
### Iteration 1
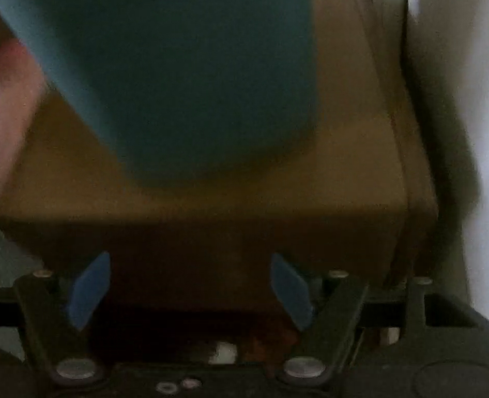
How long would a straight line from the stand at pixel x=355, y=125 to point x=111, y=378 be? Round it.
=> The Euclidean distance from the stand at pixel x=355, y=125 to point x=111, y=378 measures 35 cm.
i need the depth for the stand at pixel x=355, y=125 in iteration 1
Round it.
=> In camera coordinates, the stand at pixel x=355, y=125 in iteration 1 has a depth of 36 cm.
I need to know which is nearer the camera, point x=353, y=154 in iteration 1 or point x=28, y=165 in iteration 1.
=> In the comparison between point x=353, y=154 in iteration 1 and point x=28, y=165 in iteration 1, the closer to the camera is point x=353, y=154 in iteration 1.

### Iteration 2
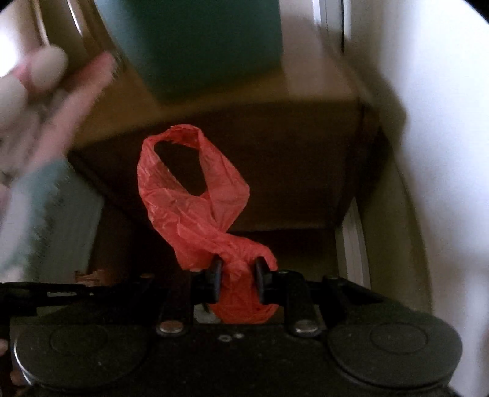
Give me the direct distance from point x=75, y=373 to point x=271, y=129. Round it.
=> distance from point x=75, y=373 to point x=271, y=129 is roughly 31 cm

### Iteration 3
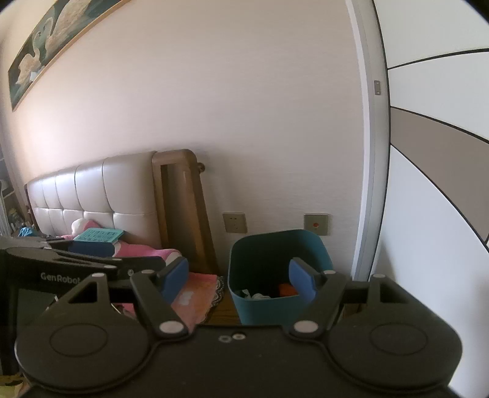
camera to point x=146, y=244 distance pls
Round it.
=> Point x=146, y=244 is at a depth of 81 cm.
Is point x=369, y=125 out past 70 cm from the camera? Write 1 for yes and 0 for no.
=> 0
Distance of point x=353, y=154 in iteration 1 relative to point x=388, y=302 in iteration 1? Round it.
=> The actual distance between point x=388, y=302 in iteration 1 and point x=353, y=154 in iteration 1 is close to 27 cm.
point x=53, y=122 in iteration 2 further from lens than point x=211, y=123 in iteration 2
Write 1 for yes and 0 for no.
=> 1
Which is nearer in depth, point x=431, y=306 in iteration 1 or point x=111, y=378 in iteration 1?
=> For point x=431, y=306 in iteration 1 versus point x=111, y=378 in iteration 1, closer to the camera is point x=111, y=378 in iteration 1.
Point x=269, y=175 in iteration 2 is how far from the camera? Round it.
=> The camera's distance to point x=269, y=175 in iteration 2 comes out to 39 cm.
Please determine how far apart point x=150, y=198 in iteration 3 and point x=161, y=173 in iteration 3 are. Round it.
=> Going straight from point x=150, y=198 in iteration 3 to point x=161, y=173 in iteration 3 covers 10 cm.
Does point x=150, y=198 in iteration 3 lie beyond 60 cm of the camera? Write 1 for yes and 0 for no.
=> 1
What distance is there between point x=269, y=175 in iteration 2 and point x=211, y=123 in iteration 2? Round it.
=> The straight-line distance between point x=269, y=175 in iteration 2 and point x=211, y=123 in iteration 2 is 14 cm.
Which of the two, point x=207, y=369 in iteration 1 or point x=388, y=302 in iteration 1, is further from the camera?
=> Of point x=207, y=369 in iteration 1 and point x=388, y=302 in iteration 1, the one with the larger depth is point x=388, y=302 in iteration 1.
